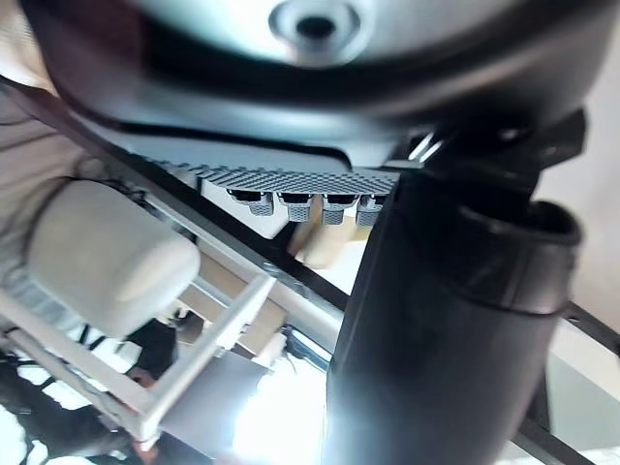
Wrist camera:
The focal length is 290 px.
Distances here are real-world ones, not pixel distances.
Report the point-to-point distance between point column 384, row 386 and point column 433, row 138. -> around 44mm
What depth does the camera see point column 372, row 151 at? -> around 49mm
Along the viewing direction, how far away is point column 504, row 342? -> around 43mm
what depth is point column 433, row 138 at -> around 45mm
